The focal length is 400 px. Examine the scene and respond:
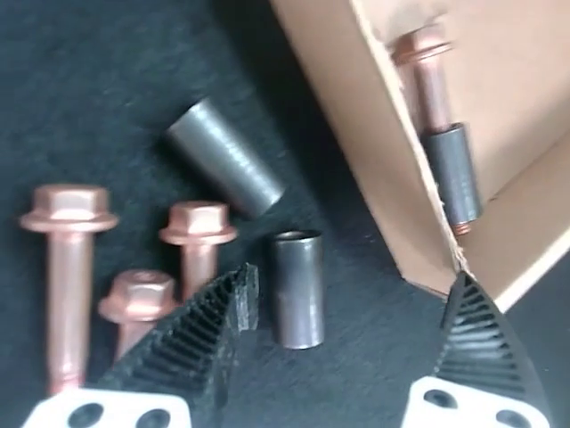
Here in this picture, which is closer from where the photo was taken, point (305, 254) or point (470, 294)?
point (470, 294)

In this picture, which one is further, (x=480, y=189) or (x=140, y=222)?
(x=480, y=189)

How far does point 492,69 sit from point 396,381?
0.473 ft

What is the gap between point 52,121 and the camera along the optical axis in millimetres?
124

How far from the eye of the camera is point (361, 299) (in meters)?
0.17

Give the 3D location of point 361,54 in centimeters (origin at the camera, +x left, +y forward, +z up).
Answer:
(-2.2, 11.6, 4.3)

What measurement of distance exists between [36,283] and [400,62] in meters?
0.15

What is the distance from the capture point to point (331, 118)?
0.15m

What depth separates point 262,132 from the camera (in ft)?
0.48

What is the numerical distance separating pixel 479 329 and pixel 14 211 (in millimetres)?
133

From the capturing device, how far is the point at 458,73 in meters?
0.17

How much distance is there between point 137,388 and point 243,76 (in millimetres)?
103

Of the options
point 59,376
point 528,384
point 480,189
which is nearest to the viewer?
point 528,384

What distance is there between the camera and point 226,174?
13.2 cm

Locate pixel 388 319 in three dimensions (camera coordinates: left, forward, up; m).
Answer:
(-0.046, 0.175, -0.048)

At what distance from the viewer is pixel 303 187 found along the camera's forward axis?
0.15 m

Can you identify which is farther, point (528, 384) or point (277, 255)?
point (277, 255)

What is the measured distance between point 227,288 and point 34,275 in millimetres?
62

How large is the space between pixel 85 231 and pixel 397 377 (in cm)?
14.3

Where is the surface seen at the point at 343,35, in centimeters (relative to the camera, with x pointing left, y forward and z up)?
(-1.8, 11.8, 5.0)

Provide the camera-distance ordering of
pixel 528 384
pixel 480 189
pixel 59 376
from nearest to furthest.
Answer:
pixel 528 384, pixel 59 376, pixel 480 189

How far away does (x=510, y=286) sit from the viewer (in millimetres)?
148

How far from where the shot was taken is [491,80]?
179 mm
